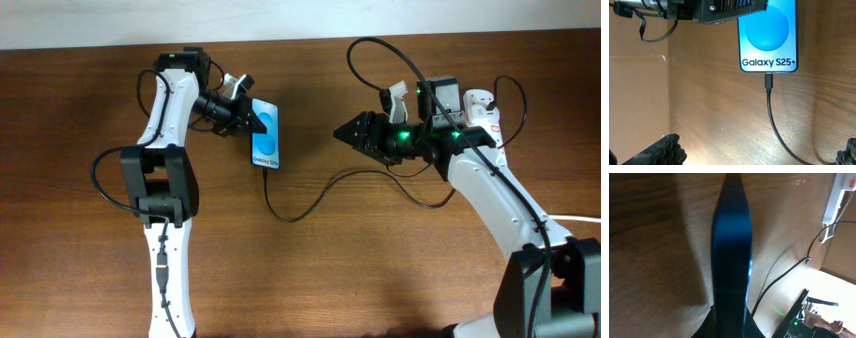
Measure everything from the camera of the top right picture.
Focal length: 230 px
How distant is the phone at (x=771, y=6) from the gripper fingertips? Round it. Close to 20cm.
